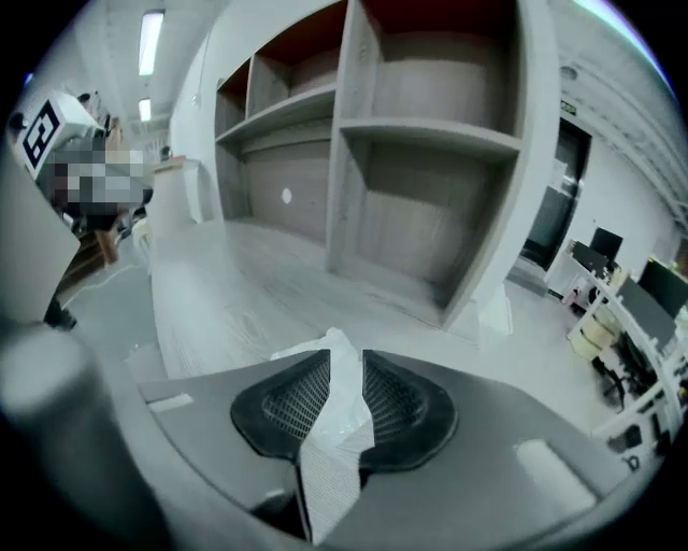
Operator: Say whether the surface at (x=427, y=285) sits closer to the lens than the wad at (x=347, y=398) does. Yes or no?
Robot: No.
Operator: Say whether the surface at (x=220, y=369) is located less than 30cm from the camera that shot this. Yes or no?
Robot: Yes.
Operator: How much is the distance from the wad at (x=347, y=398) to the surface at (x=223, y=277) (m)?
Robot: 0.327
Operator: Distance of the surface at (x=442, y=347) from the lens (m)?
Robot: 0.210
